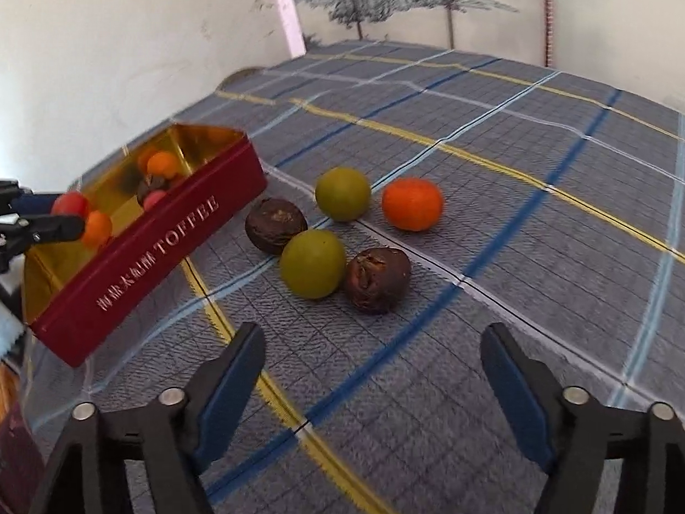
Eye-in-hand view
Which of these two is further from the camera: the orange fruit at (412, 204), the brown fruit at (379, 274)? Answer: the orange fruit
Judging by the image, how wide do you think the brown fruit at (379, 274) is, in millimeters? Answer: 32 mm
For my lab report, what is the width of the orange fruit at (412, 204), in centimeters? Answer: 3.7 cm
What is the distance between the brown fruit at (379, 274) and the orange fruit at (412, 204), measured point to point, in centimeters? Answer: 5.1 cm
